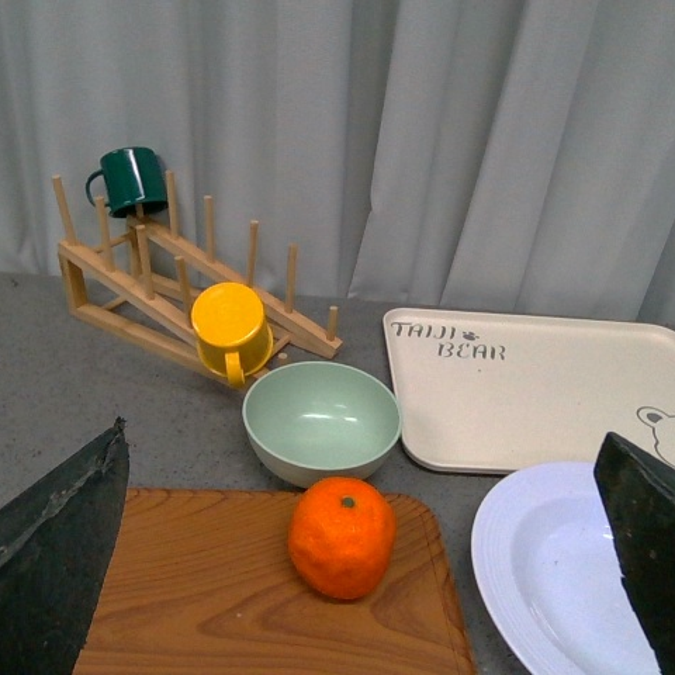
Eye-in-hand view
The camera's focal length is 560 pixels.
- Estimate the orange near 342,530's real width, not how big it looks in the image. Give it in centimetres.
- Approximately 6.7 centimetres.
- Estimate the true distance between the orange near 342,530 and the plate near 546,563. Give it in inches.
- Approximately 7.0 inches.
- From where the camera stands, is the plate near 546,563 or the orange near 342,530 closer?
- The orange.
